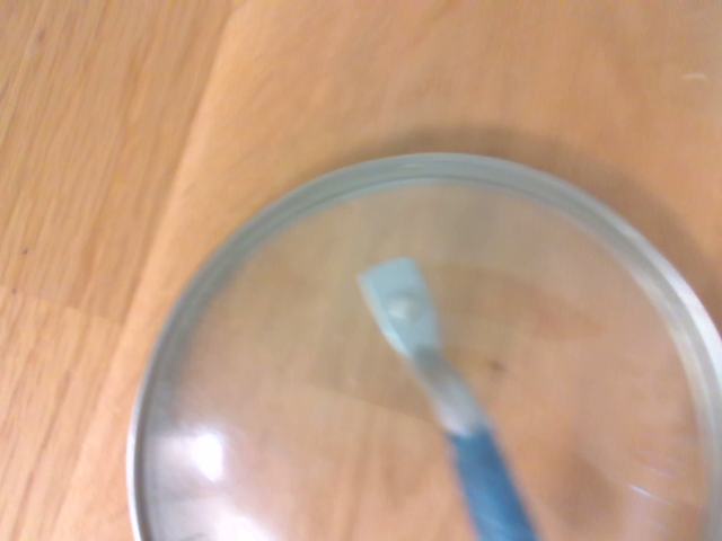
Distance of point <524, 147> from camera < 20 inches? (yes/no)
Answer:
yes
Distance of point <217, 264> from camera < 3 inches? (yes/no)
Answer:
no
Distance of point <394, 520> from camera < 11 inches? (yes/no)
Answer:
yes
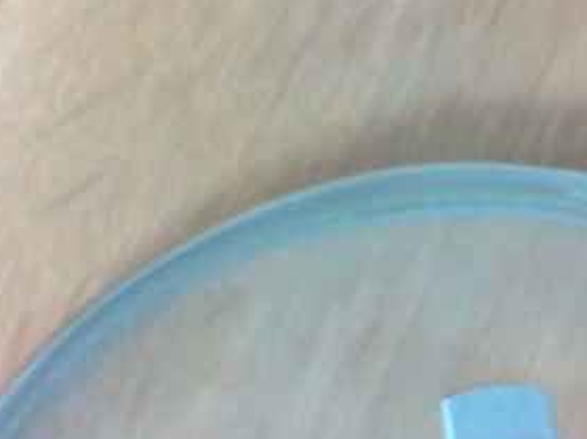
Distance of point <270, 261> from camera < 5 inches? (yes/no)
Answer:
no
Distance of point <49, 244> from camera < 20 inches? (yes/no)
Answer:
yes
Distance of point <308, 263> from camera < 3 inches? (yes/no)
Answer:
no
